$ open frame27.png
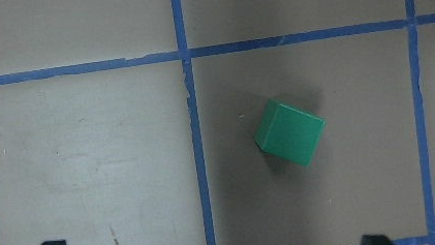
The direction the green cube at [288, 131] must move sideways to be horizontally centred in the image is left.
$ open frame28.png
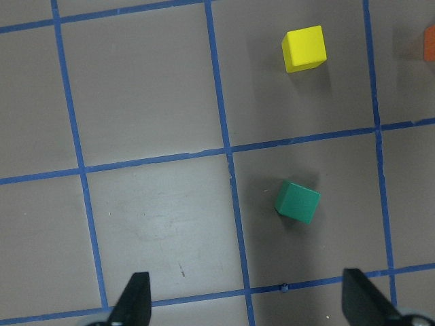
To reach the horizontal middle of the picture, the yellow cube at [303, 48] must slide left.
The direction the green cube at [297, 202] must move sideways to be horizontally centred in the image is left.
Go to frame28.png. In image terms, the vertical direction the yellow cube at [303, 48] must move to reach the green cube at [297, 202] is down.
